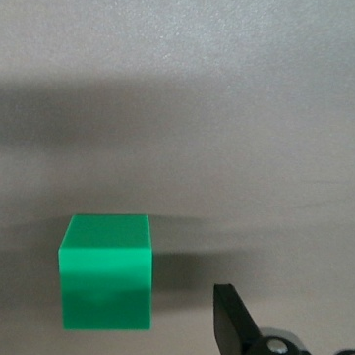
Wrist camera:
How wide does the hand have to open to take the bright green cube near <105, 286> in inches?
1.4

